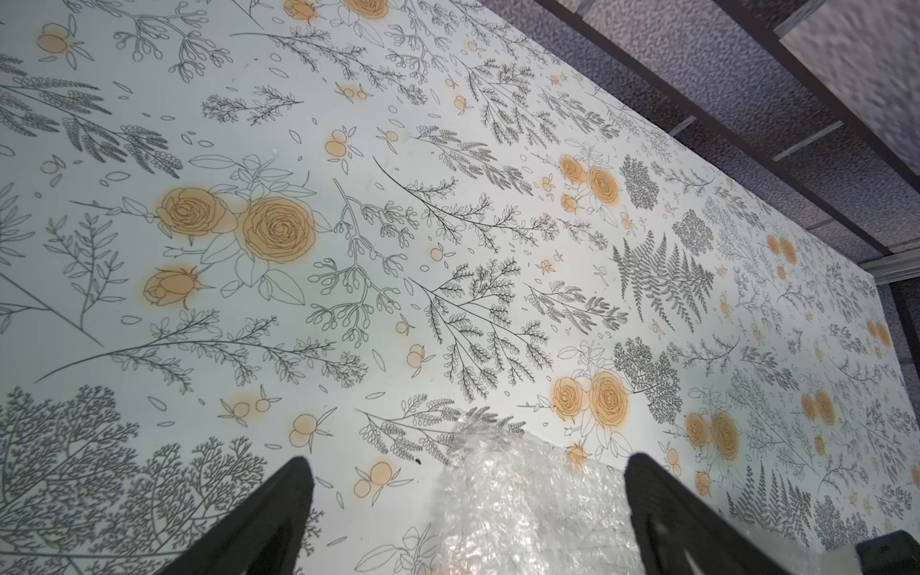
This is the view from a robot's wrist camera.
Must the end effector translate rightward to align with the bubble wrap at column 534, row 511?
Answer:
yes
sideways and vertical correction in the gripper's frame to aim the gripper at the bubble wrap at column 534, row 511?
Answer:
4.4 centimetres to the right, then 12.5 centimetres down
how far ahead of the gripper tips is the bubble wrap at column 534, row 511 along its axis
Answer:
6.0 centimetres
